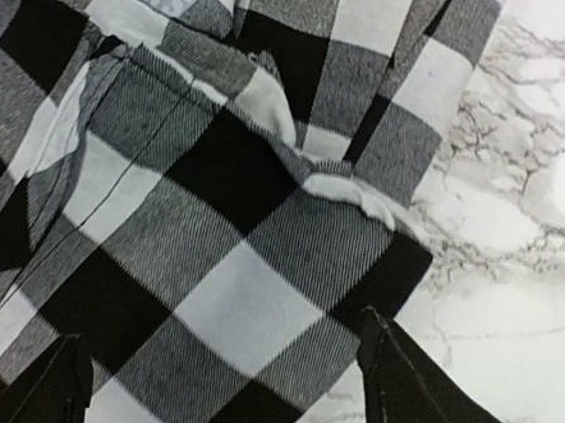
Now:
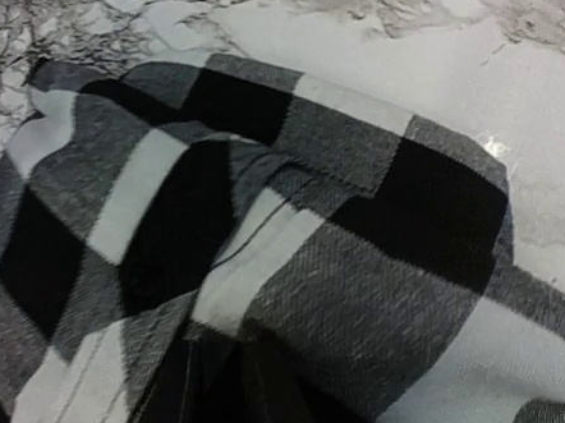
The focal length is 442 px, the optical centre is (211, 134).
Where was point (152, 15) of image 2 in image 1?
out of view
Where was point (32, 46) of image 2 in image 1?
out of view
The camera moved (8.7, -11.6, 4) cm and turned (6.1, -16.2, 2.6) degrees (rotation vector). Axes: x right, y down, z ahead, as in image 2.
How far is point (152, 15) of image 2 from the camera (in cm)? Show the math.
Match in image 1: out of view, so can't triangulate
Estimated depth ≈ 20.9 cm
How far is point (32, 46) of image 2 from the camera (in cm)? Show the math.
Match in image 1: out of view, so can't triangulate
Estimated depth ≈ 25.0 cm
